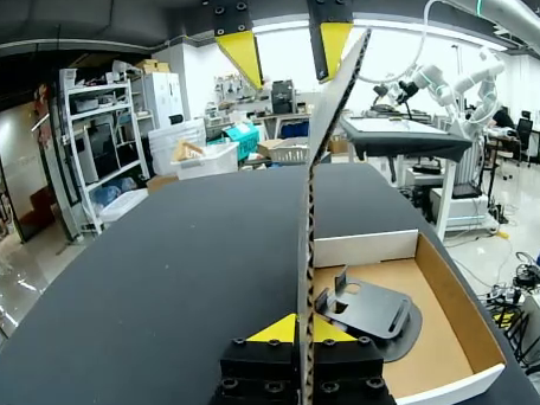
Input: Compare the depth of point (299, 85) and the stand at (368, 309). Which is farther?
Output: I think point (299, 85).
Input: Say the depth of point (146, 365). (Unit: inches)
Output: The depth is 7.1 in.
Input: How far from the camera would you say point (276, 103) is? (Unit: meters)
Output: About 4.358 m from the camera.
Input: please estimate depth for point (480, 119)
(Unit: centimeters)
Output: About 115.2 cm from the camera.
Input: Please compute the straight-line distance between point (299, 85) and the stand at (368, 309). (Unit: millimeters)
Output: I'd say 4897 mm.
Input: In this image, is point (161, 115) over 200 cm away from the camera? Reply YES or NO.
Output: YES
